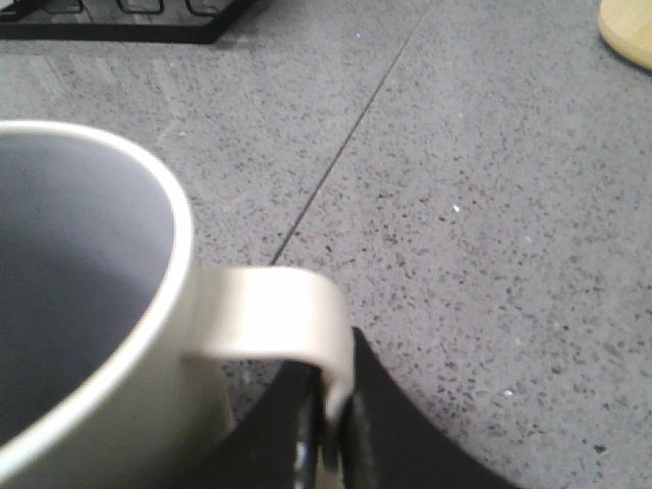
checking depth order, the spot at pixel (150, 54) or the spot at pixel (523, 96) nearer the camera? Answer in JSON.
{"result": "spot at pixel (523, 96)"}

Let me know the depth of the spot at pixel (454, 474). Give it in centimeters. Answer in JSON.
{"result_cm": 6.1}

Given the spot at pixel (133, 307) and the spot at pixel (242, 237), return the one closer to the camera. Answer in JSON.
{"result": "spot at pixel (133, 307)"}

